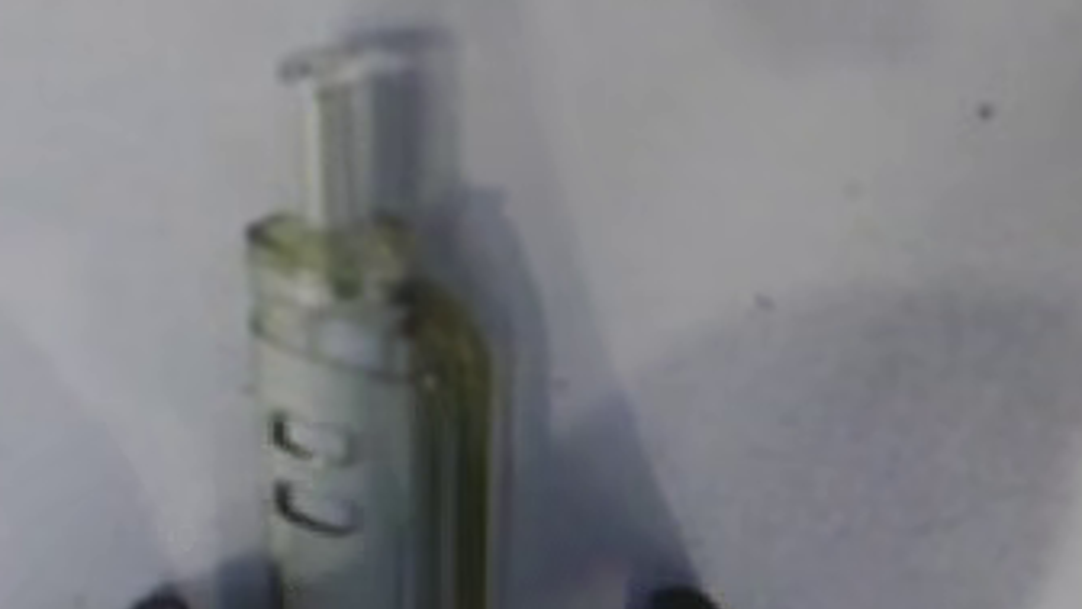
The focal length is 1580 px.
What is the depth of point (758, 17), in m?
0.102
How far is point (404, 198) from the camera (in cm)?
10.6
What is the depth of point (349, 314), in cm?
10.2
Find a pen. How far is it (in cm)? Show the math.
Position in the image: (375, 368)
Edge pixels: (276, 597), (489, 585)
Apparent span = sqrt((489 - 276)^2 + (597 - 585)^2) = 213 px
Physical span: about 1.5 cm
Distance from the camera = focal length * physical span / apparent span = 1580 * 1.5 / 213 = 11.1 cm
